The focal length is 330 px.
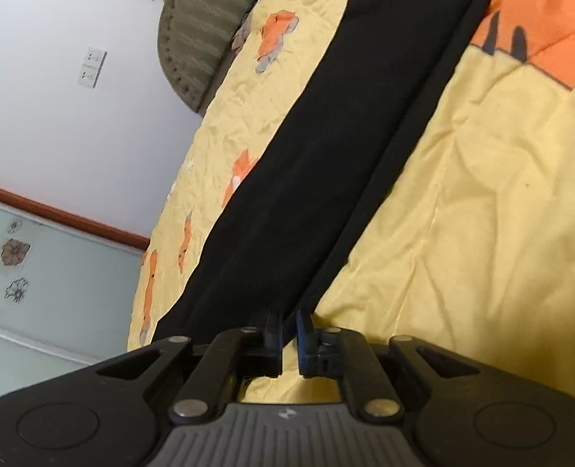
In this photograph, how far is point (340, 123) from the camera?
0.169 metres

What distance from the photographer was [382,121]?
0.145 m

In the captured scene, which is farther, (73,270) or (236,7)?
(73,270)

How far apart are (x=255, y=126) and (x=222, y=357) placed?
28.3 centimetres

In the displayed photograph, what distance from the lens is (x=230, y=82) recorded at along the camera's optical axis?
22.37 inches

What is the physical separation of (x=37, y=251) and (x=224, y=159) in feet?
4.436

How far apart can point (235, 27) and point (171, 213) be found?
0.874m

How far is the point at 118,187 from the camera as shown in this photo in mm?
1415

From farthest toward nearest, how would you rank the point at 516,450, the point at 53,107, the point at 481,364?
the point at 53,107 > the point at 481,364 > the point at 516,450

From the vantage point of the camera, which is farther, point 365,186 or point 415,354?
point 365,186

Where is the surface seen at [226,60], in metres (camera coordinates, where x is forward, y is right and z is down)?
(1.173, -0.249, -0.703)

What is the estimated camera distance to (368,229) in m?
0.132

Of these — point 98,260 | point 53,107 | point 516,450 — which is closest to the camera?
point 516,450

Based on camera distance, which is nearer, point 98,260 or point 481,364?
point 481,364

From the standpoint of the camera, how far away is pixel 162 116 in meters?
1.270

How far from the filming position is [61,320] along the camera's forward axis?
1.010m

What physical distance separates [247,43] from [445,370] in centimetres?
68.8

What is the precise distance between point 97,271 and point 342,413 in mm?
1553

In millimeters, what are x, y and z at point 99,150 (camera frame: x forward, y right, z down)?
(1282, -867, -384)

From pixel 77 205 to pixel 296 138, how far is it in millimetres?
1605

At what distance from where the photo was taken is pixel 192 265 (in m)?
0.385

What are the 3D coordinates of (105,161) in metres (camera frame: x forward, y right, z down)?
(1.323, -0.849, -0.338)

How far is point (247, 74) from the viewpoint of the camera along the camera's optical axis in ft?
1.484
